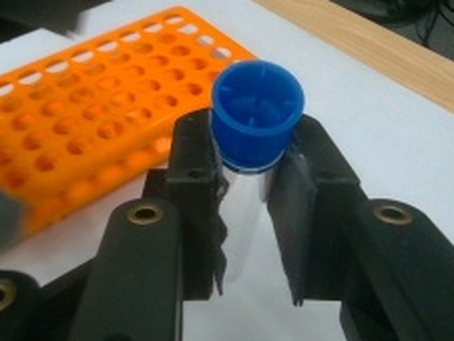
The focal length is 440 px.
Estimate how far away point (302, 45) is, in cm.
43.8
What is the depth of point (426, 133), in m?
0.348
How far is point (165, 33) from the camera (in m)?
0.376
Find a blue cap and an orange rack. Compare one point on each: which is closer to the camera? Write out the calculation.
Blue cap: at (258, 97), depth ≈ 7.1 cm
Orange rack: at (63, 125), depth ≈ 30.4 cm
Comparison: 7.1 < 30.4
Closer to the camera: blue cap
